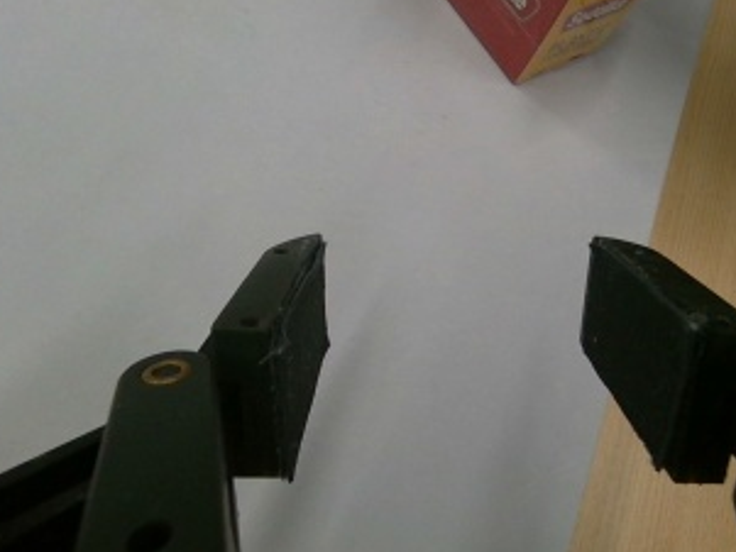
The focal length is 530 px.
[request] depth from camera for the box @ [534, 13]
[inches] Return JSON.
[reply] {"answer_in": 7.9}
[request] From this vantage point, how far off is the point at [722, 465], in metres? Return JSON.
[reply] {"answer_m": 0.076}
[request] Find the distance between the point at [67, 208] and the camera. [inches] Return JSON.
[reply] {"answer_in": 6.7}
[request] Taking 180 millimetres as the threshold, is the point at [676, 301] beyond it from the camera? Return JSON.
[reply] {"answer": false}
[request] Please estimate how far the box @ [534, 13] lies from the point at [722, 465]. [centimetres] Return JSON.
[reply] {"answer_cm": 18.1}
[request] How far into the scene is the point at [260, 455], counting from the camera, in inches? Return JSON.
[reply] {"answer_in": 3.1}
